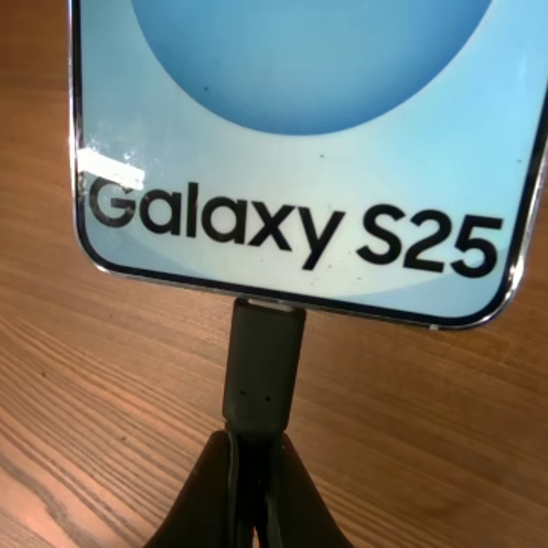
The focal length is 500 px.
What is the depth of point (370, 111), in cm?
6.4
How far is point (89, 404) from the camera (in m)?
0.429
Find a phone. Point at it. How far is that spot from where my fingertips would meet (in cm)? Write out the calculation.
Where the fingertips would meet: pixel (249, 454), depth ≈ 9.5 cm
Phone: pixel (311, 137), depth ≈ 6.6 cm
Forward = object depth - fingertip depth = 6.6 - 9.5 = -2.9 cm
Right of the fingertips ≈ 0.8 cm
Down from the fingertips ≈ -5.3 cm
Total distance = sqrt(forward^2 + right^2 + down^2) = sqrt((-2.9)^2 + 0.8^2 + (-5.3)^2) = 6.1 cm
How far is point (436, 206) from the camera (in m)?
0.065
